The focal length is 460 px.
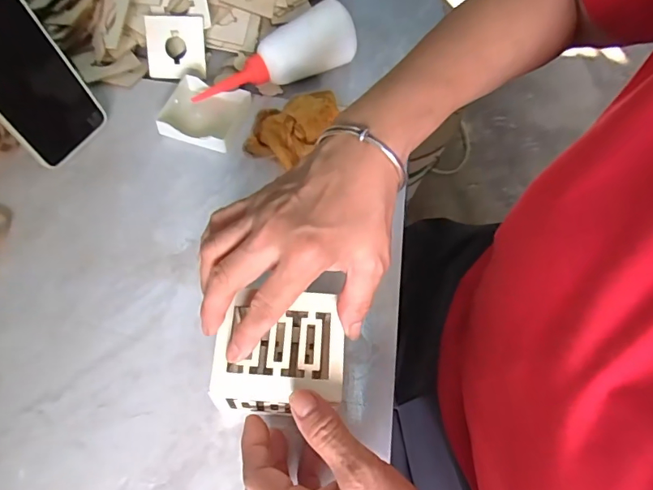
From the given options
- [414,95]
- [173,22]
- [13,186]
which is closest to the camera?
[414,95]

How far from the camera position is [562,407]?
0.668 ft

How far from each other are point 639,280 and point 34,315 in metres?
0.399

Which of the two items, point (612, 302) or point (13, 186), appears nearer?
point (612, 302)

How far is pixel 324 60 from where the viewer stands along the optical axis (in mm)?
492

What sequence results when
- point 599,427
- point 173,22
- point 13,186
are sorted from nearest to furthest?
point 599,427 < point 13,186 < point 173,22

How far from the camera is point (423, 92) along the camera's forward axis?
26.9 centimetres

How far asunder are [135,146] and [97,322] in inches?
7.29

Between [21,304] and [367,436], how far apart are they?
29.3 centimetres

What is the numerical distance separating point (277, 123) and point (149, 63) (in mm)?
180

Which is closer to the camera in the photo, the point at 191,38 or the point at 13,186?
the point at 13,186

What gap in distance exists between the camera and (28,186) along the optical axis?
415 millimetres

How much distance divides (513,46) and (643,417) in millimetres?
213

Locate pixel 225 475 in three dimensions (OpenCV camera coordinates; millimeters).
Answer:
(-71, 160, 315)

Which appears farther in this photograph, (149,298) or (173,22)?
(173,22)

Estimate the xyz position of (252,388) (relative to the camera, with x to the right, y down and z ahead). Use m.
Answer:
(-0.046, 0.089, 0.284)

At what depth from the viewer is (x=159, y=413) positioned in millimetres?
332

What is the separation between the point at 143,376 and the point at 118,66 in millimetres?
346

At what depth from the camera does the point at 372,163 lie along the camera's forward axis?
257 millimetres

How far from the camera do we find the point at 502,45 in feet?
0.933

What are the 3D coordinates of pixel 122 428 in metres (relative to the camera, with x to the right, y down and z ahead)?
(-0.147, 0.133, 0.324)

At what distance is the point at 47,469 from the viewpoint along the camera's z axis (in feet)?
1.006

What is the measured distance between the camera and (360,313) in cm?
28.5
